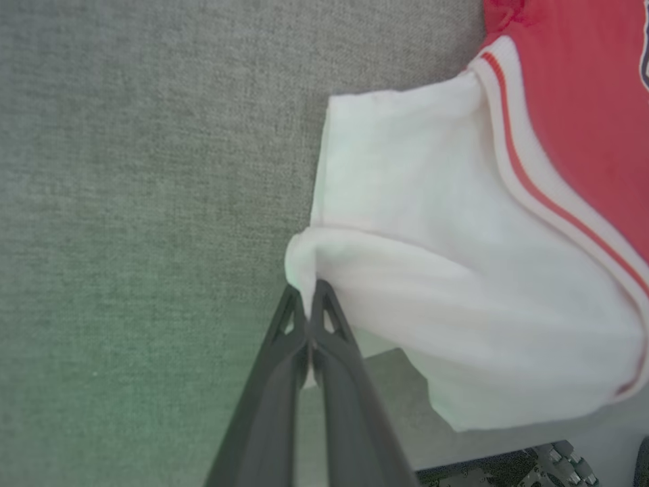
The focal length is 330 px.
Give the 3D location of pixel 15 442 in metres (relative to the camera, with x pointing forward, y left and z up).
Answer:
(0.088, 0.088, -0.057)

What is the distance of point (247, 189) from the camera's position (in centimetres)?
9.3

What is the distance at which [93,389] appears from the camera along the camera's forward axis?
0.300 ft

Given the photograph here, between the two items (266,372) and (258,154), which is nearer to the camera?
(266,372)

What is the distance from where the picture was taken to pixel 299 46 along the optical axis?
91 mm

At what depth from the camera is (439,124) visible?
105mm

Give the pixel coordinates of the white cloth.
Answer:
[424,270]

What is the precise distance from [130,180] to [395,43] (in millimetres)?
86

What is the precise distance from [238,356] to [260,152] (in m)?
0.062

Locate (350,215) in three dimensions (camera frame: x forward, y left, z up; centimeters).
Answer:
(10.2, -0.8, 0.9)

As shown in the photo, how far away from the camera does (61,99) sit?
76 mm

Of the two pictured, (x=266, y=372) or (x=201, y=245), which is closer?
(x=266, y=372)

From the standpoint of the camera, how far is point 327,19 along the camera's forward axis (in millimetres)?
92

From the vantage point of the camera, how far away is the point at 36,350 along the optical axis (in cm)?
8.4

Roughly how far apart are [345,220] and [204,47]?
6.1cm

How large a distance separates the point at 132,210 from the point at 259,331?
0.050m

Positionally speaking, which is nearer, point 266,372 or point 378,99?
point 266,372

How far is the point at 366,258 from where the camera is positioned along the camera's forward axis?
0.102 m
